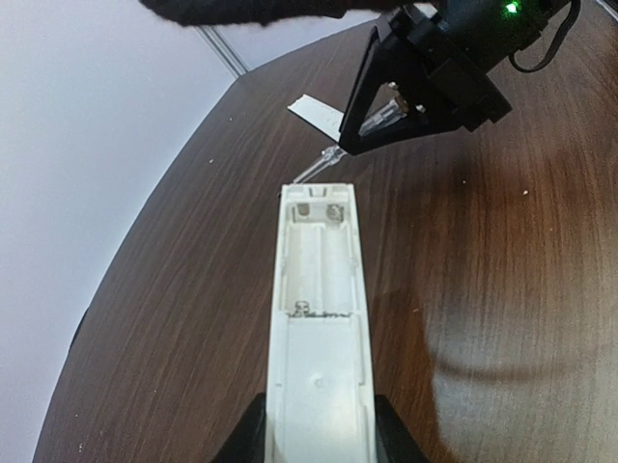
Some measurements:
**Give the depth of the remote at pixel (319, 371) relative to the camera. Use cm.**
8 centimeters

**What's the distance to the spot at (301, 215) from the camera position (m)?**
0.12 meters

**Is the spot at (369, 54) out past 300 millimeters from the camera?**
no

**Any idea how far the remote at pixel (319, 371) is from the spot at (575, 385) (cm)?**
12 centimeters

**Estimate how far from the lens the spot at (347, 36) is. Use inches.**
19 inches

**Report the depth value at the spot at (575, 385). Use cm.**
10 centimeters

